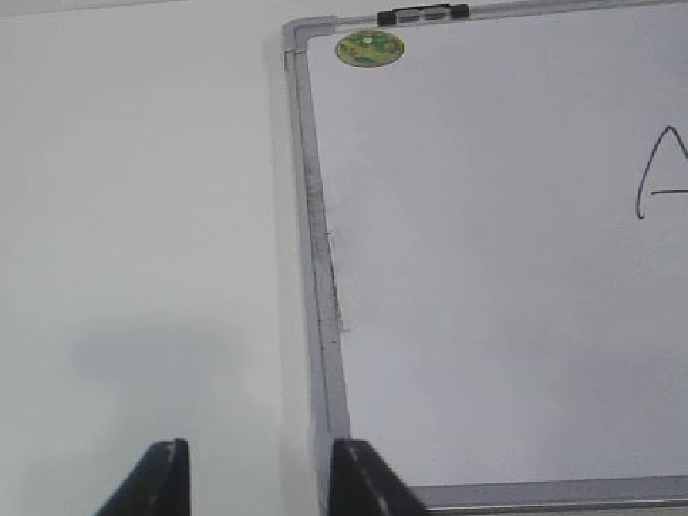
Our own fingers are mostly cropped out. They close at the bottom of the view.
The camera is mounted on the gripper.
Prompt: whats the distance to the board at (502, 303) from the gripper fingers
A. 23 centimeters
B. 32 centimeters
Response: B

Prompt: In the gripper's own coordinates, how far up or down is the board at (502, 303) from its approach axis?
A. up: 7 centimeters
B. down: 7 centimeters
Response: B

